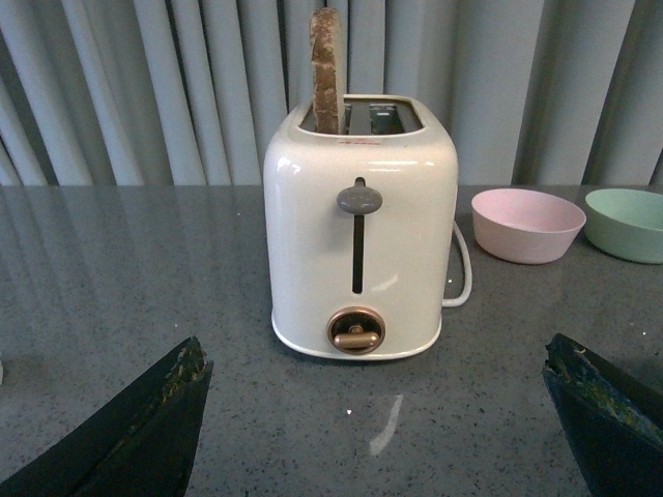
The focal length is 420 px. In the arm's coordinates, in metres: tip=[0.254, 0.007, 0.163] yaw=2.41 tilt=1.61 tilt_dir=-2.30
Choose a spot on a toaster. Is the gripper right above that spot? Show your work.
Toaster: at (359, 201)
Going straight down, the gripper lands: below the image
Gap right in the image ≈ 0.006 m
Gap up in the image ≈ 0.125 m
Image right, in the arm's axes = (cos(yaw), sin(yaw)) = (cos(2.41), sin(2.41)) = (-0.744, 0.668)
Image up, in the arm's axes = (-sin(yaw), cos(yaw)) = (-0.668, -0.744)
Move = gap right * image right + gap up * image up = 0.006 * (-0.744, 0.668) + 0.125 * (-0.668, -0.744) = (-0.088, -0.089) m
Target = tip + move = (0.254, 0.007) + (-0.088, -0.089) = (0.166, -0.082) m
Distance to move = sqrt((-0.088)^2 + (-0.089)^2) = 0.125 m
Lined up (within 0.02 m)? 0.125 >= 0.02, so no
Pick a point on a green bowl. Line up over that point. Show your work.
Green bowl: at (632, 230)
Going straight down, the gripper lands: below the image
Gap right in the image ≈ 0.296 m
Gap up in the image ≈ 0.297 m
Image right, in the arm's axes = (cos(yaw), sin(yaw)) = (cos(2.41), sin(2.41)) = (-0.744, 0.668)
Image up, in the arm's axes = (-sin(yaw), cos(yaw)) = (-0.668, -0.744)
Move = gap right * image right + gap up * image up = 0.296 * (-0.744, 0.668) + 0.297 * (-0.668, -0.744) = (-0.419, -0.023) m
Target = tip + move = (0.254, 0.007) + (-0.419, -0.023) = (-0.165, -0.016) m
Distance to move = sqrt((-0.419)^2 + (-0.023)^2) = 0.420 m
Lined up already (within 0.02 m)? 0.420 >= 0.02, so no
